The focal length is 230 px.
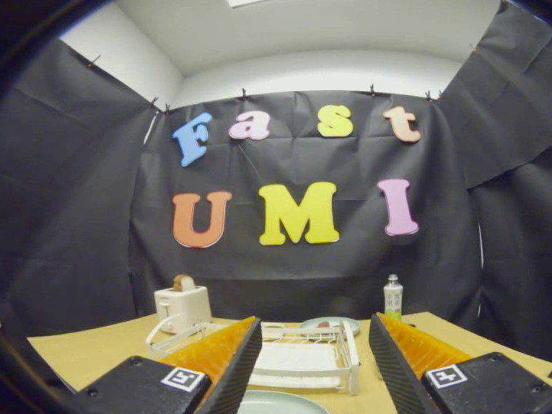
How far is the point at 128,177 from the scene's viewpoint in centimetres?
108.8

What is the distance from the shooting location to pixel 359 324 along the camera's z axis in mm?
644

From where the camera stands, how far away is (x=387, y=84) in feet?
4.32

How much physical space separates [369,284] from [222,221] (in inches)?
29.75

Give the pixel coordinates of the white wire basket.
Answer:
(176,342)

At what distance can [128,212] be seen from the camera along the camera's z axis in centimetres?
109.1

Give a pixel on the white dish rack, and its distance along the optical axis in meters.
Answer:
(309, 355), 0.446 meters

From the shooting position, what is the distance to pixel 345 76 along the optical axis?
1.41 m

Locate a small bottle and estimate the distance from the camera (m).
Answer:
[392,297], 0.593 m

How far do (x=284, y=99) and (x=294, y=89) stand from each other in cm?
25.0

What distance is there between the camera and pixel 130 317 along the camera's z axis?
907 mm

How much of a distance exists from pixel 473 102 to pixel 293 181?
112.6 cm

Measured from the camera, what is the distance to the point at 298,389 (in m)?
0.29

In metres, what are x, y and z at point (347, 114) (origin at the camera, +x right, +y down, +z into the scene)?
(0.390, -0.634, 1.217)

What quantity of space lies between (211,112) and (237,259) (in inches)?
38.98

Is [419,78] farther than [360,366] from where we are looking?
Yes

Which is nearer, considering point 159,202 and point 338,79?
point 159,202

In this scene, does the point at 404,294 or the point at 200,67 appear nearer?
the point at 404,294

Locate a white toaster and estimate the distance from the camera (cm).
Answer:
(182, 306), 63.8 cm

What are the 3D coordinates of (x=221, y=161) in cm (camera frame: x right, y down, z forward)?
(-29.3, -27.7, 118.3)

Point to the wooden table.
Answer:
(85, 355)

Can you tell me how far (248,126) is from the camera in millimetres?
1228
